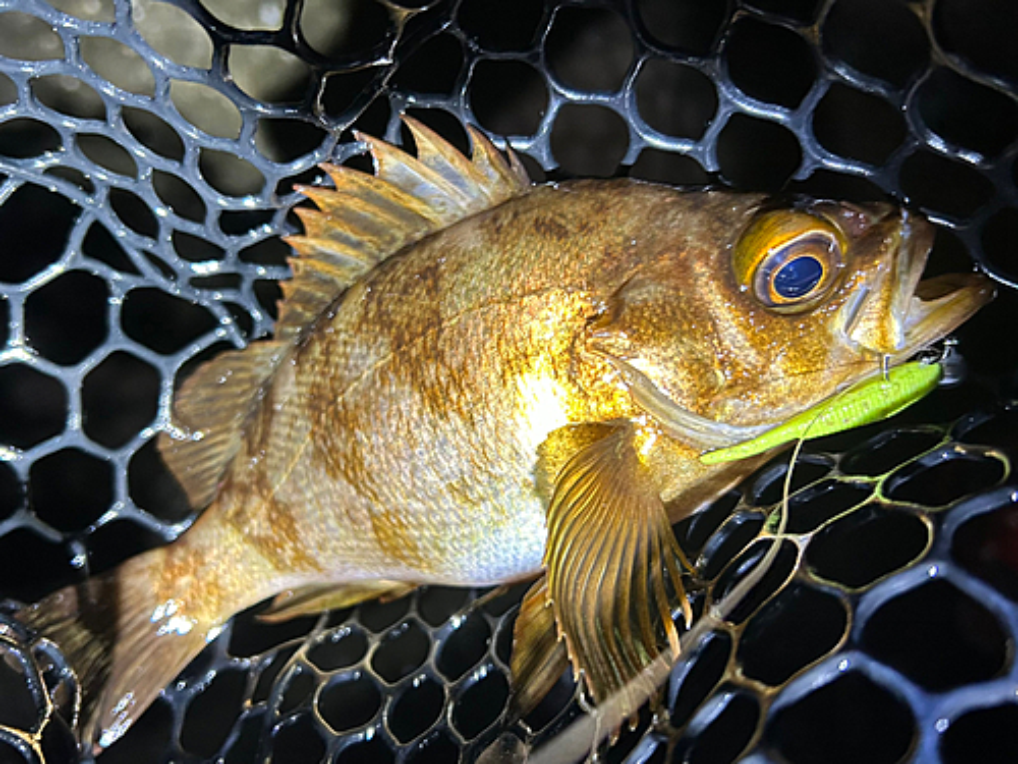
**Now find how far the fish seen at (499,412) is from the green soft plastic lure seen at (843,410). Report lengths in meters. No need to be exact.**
0.06 metres

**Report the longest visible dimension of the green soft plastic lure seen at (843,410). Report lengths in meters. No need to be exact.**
0.05 metres

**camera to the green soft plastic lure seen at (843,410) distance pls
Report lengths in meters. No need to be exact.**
0.18 metres

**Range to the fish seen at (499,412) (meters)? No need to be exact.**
0.19 metres

